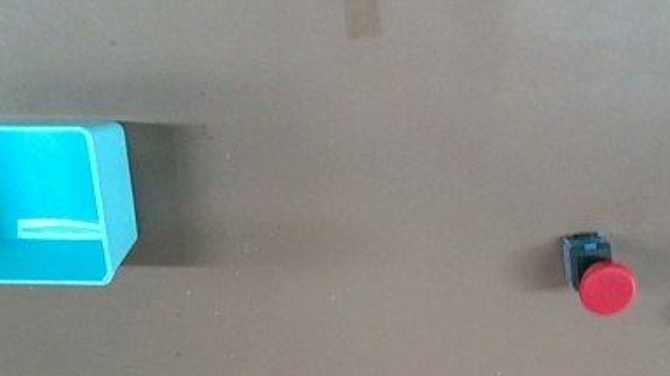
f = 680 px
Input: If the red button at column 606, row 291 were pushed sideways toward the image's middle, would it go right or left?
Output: left
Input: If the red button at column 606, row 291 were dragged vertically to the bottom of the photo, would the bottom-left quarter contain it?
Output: no
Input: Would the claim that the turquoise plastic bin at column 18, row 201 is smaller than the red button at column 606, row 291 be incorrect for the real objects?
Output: yes
